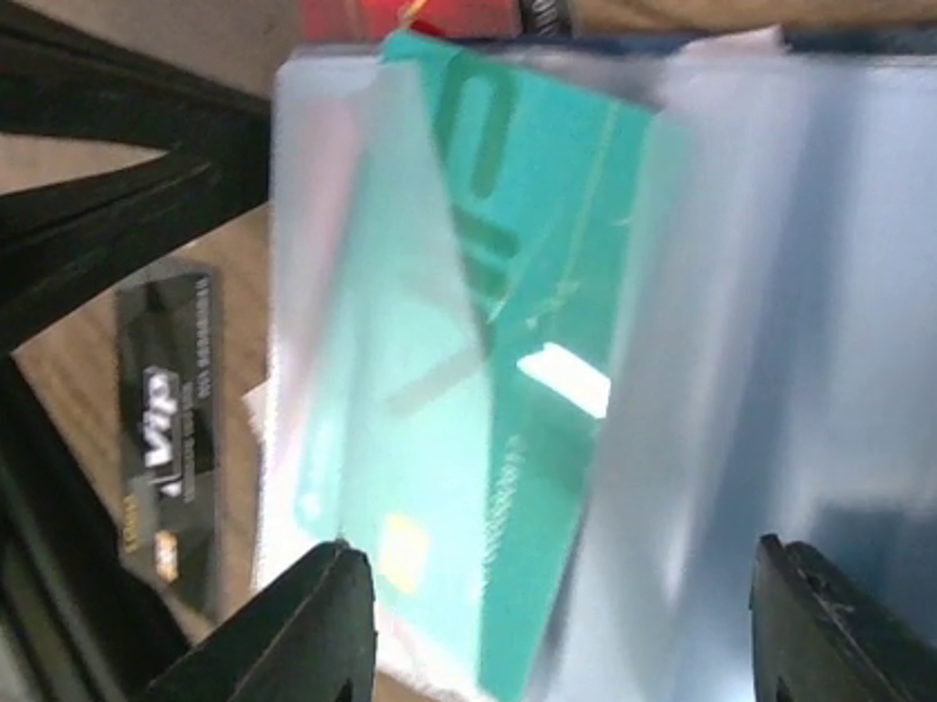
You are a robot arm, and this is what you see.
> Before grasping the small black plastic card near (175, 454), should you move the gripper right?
Nope.
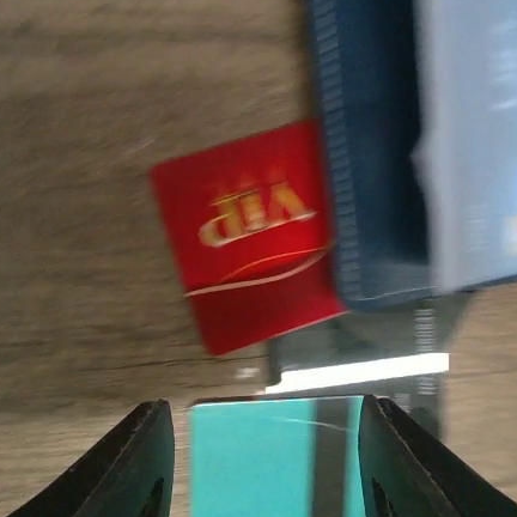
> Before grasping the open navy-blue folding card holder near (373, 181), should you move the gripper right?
Yep.
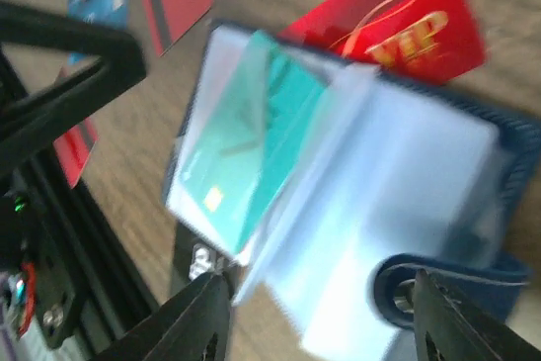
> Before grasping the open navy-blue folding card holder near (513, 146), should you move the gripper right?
Yep.
